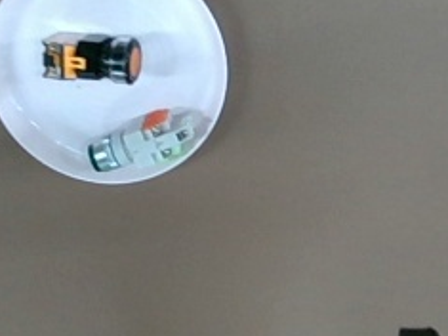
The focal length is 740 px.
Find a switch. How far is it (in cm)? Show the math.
Location: (88, 58)
Endpoints: (42, 56), (141, 60)
Apparent size = √((141 - 42)² + (60 - 56)²) = 99 px
True size ≈ 7.2 cm
Distance from the camera = focal length × true size / apparent size = 740 × 7.2 / 99 = 53.8 cm
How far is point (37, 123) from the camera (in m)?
0.585
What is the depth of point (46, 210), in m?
0.612
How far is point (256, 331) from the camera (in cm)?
63.3
